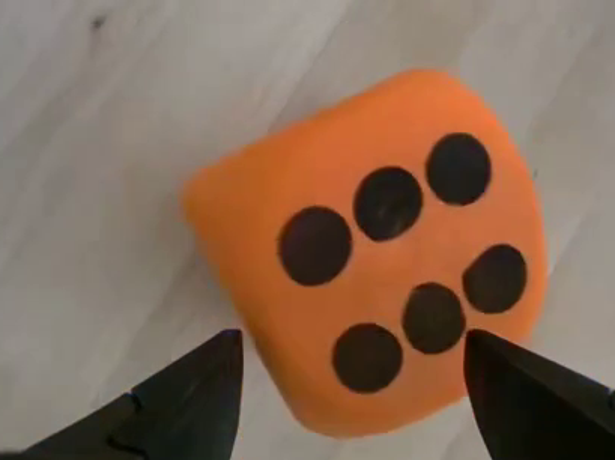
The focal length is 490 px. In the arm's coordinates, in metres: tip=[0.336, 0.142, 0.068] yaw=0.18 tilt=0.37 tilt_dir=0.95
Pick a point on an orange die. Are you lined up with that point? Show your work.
Orange die: pixel (373, 311)
Where the gripper would land: (357, 348)
Error right in the picture ≈ 0.005 m
Error up in the picture ≈ 0.008 m
Picture right, in the arm's axes = (cos(yaw), sin(yaw)) = (cos(0.18), sin(0.18)) = (0.984, 0.179)
Picture up, in the arm's axes = (-sin(yaw), cos(yaw)) = (-0.179, 0.984)
Move = error right * picture right + error up * picture up = 0.005 * (0.984, 0.179) + 0.008 * (-0.179, 0.984) = (0.003, 0.009) m
Goal = tip + move = (0.336, 0.142) + (0.003, 0.009) = (0.339, 0.151) m
Distance to move = sqrt(0.003^2 + 0.009^2) = 0.009 m
Lined up (within 0.02 m)? 0.009 < 0.02, so yes
